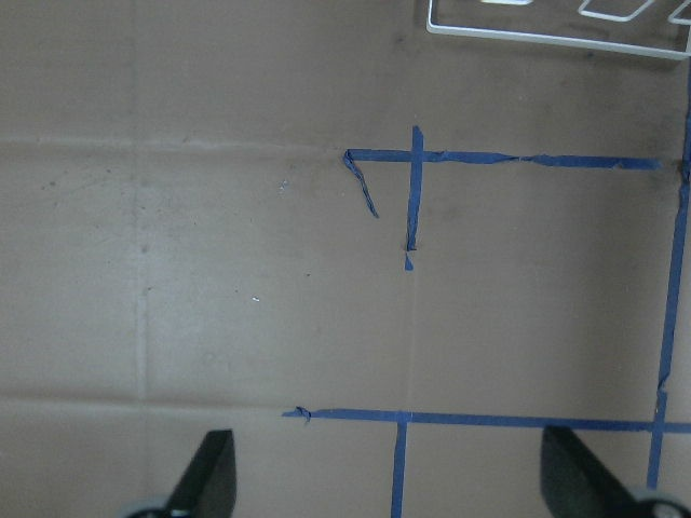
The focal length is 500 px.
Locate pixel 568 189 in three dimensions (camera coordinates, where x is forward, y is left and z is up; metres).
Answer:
(0.448, -0.197, 0.062)

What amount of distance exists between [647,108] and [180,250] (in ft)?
1.426

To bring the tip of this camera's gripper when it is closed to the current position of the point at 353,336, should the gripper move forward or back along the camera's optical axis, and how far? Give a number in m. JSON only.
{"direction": "forward", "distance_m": 0.306}

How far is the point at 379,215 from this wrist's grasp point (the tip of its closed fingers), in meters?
0.310

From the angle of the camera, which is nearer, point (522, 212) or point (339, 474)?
point (522, 212)

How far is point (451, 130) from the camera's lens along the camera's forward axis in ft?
1.458

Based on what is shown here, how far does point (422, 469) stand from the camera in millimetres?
479

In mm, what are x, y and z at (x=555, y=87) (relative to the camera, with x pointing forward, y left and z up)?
(439, -182, 150)

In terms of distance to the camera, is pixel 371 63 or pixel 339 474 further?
pixel 339 474

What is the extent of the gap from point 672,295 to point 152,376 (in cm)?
48.6

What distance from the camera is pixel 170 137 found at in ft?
1.475

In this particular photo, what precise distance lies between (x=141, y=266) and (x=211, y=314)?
0.254 ft

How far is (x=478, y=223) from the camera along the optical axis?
0.453 metres

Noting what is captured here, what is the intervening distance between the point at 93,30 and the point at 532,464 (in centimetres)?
56.4

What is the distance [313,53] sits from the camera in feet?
1.441

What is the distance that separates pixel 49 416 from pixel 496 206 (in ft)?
1.528

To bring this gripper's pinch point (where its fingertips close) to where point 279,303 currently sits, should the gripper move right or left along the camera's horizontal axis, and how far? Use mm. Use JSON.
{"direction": "left", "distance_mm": 75}

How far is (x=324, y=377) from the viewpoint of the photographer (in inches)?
18.55

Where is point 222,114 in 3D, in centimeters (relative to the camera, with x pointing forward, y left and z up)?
(44.7, 11.1, 12.8)

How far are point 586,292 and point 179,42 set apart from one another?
16.82 inches

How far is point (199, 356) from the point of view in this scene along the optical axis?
0.472 m

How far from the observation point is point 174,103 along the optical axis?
1.463 ft

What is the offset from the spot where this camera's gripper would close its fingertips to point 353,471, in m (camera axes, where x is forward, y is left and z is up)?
(0.321, 0.006, -0.145)

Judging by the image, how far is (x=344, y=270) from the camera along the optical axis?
0.460m
